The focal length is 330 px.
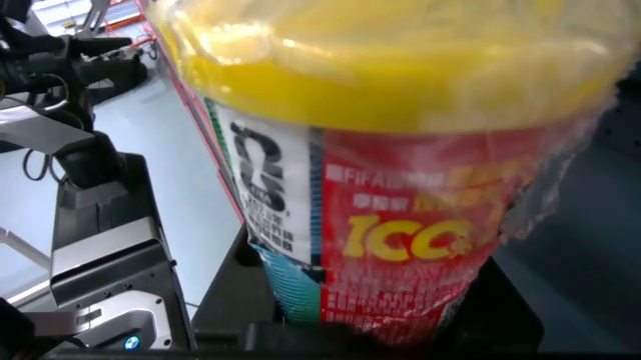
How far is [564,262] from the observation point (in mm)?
243

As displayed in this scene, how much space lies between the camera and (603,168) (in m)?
0.282

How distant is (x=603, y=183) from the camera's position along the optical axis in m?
0.283

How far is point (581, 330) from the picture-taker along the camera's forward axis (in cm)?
21.3

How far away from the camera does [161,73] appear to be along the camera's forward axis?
2.685 m

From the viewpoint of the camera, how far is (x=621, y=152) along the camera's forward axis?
0.269 m

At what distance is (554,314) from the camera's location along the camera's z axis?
0.223 meters

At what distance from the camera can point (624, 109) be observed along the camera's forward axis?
0.857ft

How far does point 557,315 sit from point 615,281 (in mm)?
49

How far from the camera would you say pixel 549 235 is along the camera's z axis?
0.850 feet

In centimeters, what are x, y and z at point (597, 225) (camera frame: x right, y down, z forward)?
(21.9, 3.7, 25.8)

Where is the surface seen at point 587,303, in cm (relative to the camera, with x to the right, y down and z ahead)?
(18.1, 8.5, 22.2)

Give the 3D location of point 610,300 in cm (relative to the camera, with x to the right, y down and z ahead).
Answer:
(19.5, 8.2, 22.0)
